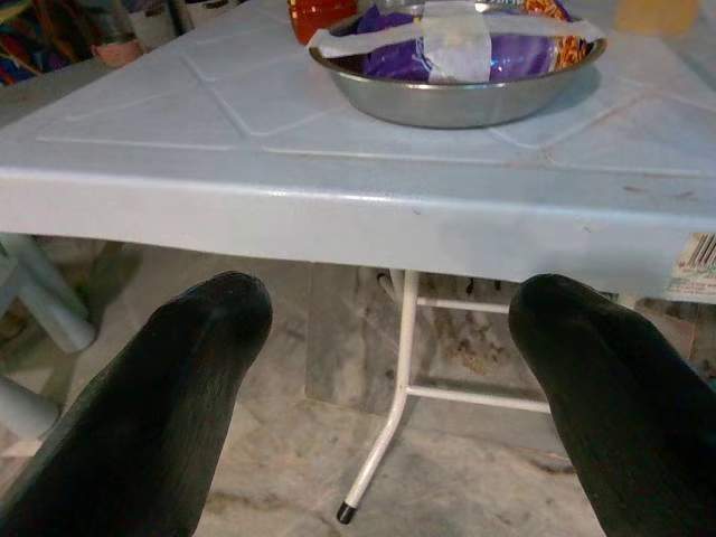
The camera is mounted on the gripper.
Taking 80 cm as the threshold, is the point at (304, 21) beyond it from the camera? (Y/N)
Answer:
N
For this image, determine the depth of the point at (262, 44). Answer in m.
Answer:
0.397
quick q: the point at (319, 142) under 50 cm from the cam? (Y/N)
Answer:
Y
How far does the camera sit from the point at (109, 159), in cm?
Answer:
24.4
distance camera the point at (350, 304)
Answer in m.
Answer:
1.124
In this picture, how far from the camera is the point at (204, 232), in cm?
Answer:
23.5
